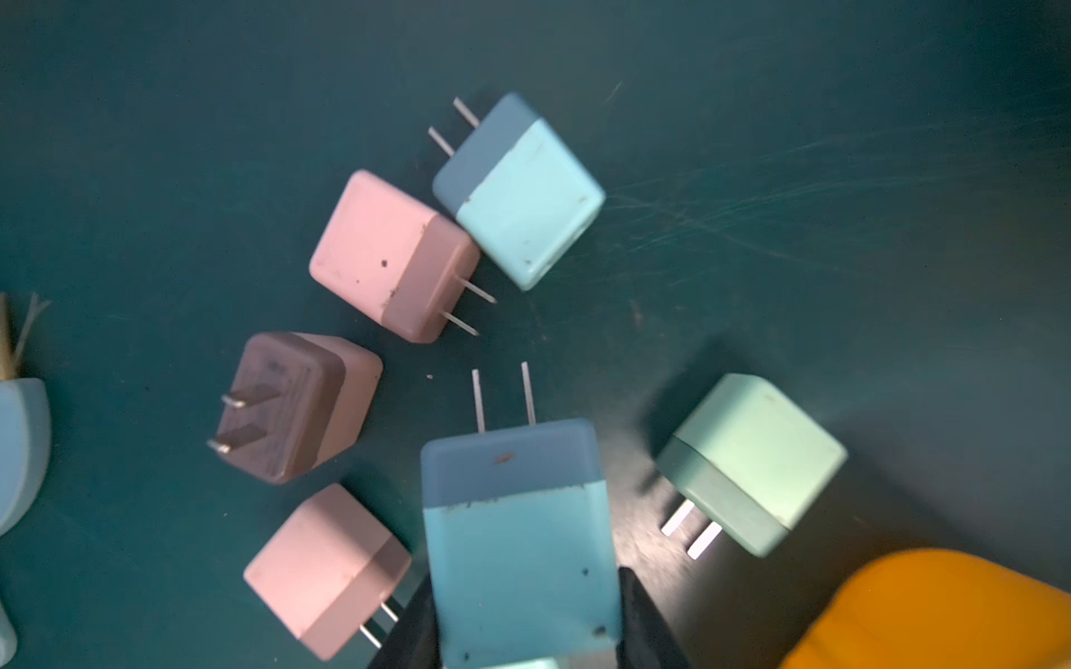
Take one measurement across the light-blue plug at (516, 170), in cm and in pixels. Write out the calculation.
Real size ≈ 4.1 cm
Edge pixels: (461, 225), (555, 133)
Apparent size = √((555 − 461)² + (225 − 133)²) = 132 px
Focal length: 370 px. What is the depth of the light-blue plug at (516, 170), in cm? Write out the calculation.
Distance = focal length × real size ÷ apparent size = 370 × 4.1 ÷ 132 = 11.5 cm
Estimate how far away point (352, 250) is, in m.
0.127
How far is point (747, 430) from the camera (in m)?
0.124
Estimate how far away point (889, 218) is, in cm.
13.8
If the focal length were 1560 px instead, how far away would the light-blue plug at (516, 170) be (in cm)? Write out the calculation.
Distance = focal length × real size ÷ apparent size = 1560 × 4.1 ÷ 132 = 48.5 cm
